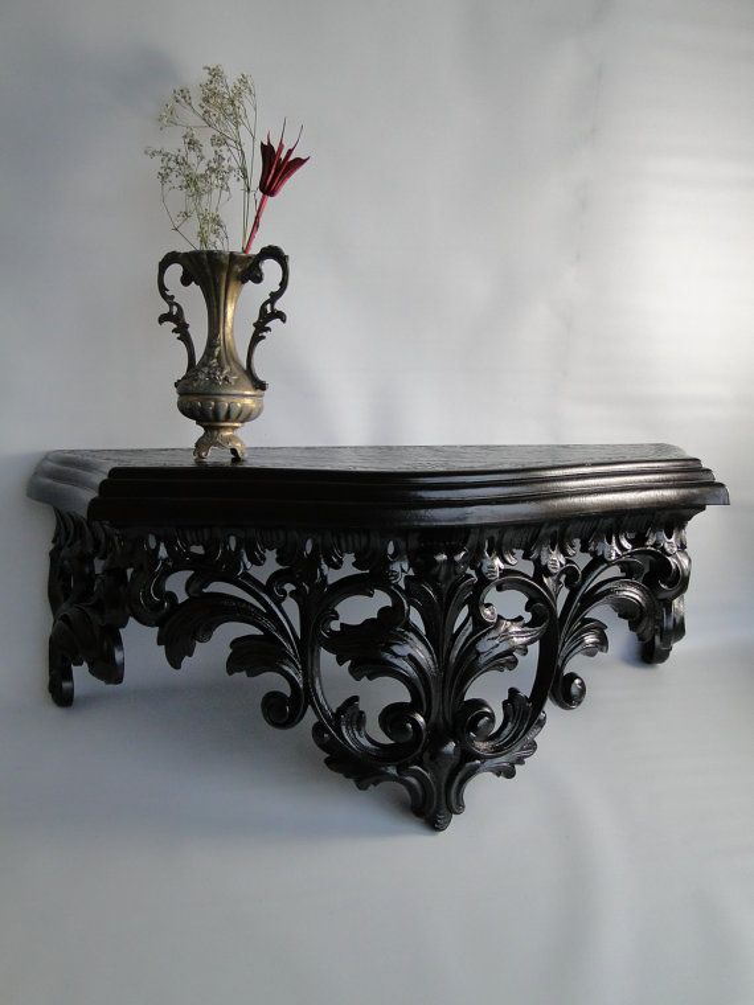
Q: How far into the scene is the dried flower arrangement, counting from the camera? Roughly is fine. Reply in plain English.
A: 1.3 m.
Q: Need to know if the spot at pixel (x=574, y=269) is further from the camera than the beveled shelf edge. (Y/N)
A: Y
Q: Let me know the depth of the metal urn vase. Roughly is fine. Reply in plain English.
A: Around 1.3 m.
